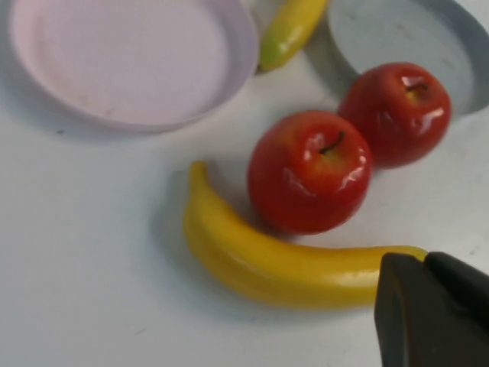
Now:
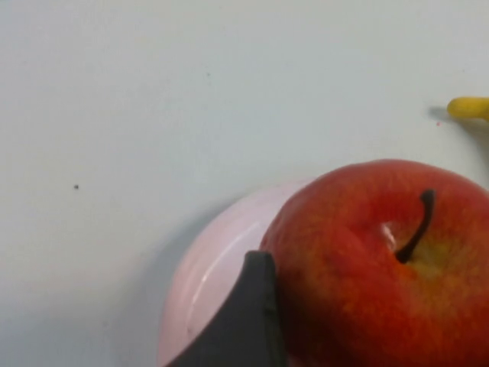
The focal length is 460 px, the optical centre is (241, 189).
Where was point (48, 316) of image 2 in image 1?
out of view
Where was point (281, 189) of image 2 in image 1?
out of view
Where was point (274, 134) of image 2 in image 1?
out of view
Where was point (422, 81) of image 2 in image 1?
out of view
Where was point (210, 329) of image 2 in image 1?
on the gripper
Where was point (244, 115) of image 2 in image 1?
out of view
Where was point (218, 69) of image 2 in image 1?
out of view
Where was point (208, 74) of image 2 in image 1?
out of view
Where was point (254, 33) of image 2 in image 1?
out of view
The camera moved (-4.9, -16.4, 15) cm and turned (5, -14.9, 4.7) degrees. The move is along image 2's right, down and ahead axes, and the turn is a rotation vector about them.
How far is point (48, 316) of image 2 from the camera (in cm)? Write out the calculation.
Match in image 1: out of view, so can't triangulate
Depth ≈ 25.8 cm
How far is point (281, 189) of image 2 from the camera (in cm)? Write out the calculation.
Match in image 1: out of view, so can't triangulate
Depth ≈ 28.4 cm
